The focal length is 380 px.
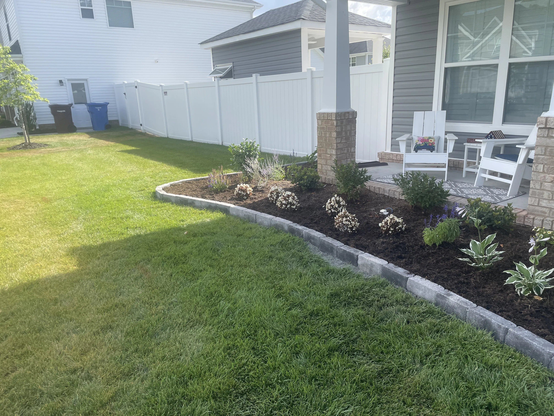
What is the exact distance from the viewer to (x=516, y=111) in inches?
215

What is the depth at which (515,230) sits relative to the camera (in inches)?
137

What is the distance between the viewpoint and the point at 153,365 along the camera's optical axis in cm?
225

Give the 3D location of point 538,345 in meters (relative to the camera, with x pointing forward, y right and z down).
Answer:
(2.15, 1.47, 0.77)

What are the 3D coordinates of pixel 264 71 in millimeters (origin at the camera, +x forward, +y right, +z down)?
(12859, -437, -4601)

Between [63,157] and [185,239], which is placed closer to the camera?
[185,239]

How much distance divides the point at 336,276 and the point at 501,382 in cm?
141

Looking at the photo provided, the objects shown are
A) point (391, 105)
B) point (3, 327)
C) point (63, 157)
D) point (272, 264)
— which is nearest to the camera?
point (3, 327)

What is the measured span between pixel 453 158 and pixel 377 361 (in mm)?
4881

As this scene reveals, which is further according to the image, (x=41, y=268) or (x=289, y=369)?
(x=41, y=268)

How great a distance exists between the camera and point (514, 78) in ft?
17.8

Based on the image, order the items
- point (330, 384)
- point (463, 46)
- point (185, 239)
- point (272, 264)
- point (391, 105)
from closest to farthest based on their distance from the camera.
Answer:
point (330, 384)
point (272, 264)
point (185, 239)
point (463, 46)
point (391, 105)

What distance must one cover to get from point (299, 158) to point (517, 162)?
4.31 metres

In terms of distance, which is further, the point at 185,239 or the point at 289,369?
the point at 185,239

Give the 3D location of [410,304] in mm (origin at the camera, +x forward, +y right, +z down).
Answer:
(2748, 961, 694)

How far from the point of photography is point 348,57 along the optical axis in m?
5.47

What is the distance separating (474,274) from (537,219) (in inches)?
45.5

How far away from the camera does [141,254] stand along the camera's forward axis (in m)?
3.78

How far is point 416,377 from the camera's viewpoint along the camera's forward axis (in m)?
2.08

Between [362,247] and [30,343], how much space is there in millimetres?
2682

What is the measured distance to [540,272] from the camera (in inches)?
99.6

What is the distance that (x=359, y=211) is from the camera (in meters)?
4.37

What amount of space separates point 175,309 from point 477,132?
5306mm
